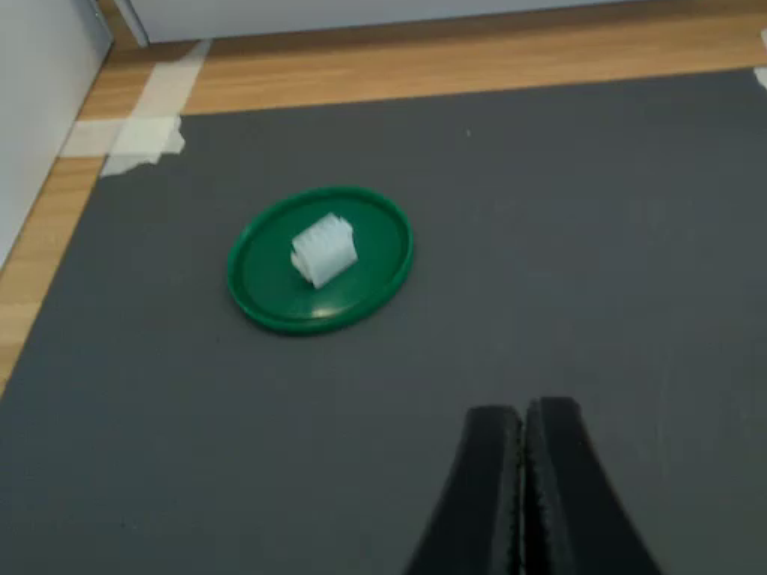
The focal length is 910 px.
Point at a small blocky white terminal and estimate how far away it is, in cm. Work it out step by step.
Pixel: (324, 252)
Edges: (298, 269), (353, 229)
Apparent size = √((353 − 298)² + (269 − 229)²) = 68 px
True size ≈ 3.0 cm
Distance from the camera = focal length × true size ÷ apparent size = 910 × 3.0 ÷ 68 = 40.1 cm
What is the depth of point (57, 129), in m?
0.518
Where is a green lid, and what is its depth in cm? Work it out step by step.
Pixel: (271, 291)
Edges: (231, 290), (410, 230)
Apparent size = √((410 − 231)² + (290 − 230)²) = 189 px
True size ≈ 8.6 cm
Distance from the camera = focal length × true size ÷ apparent size = 910 × 8.6 ÷ 189 = 41.4 cm
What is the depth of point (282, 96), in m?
0.526
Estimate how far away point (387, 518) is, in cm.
33.9
